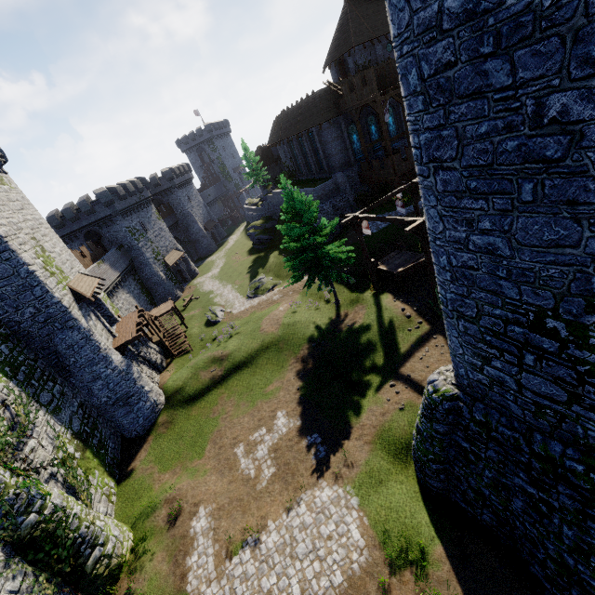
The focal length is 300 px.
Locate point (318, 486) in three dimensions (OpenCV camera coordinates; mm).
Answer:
(948, 8570, 13477)

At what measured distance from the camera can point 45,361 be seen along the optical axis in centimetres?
1880

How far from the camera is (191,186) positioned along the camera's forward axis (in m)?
63.2

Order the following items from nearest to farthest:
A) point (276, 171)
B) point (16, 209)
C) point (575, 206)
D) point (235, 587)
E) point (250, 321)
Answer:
point (575, 206) < point (235, 587) < point (16, 209) < point (250, 321) < point (276, 171)

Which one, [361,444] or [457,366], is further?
[361,444]

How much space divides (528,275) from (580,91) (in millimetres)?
2790

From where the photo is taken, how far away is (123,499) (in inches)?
681

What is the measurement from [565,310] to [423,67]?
4689 millimetres

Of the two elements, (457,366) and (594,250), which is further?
(457,366)

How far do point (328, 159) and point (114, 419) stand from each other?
115 ft

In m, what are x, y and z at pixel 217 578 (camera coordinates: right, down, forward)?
(-3.20, 11.19, 11.84)

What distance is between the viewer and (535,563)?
27.2 ft

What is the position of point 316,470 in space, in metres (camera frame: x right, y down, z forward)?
(0.91, 8.30, 14.24)

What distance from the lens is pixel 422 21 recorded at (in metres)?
4.53

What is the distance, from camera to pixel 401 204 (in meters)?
23.7

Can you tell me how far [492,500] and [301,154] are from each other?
139 feet

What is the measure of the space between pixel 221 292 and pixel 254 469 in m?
28.0

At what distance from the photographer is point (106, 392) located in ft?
65.9

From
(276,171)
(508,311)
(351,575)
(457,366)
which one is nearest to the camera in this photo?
(508,311)

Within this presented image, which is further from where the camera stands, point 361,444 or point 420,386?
point 420,386

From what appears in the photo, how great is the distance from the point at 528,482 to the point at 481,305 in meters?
5.12

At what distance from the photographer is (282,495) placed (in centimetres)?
1403

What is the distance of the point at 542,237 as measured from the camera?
473cm
